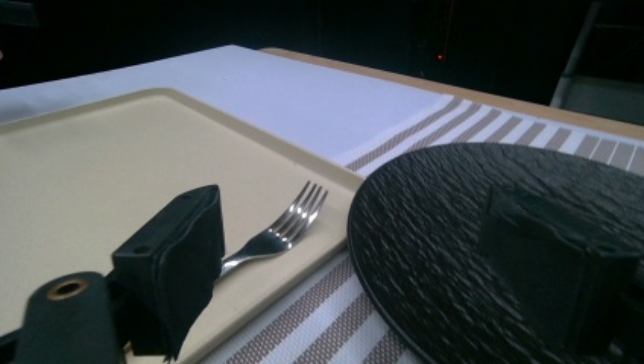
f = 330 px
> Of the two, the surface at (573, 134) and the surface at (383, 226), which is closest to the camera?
the surface at (383, 226)
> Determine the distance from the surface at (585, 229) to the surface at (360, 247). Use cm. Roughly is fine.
around 11 cm
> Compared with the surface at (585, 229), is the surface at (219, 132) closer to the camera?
no
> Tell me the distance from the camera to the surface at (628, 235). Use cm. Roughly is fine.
around 19 cm
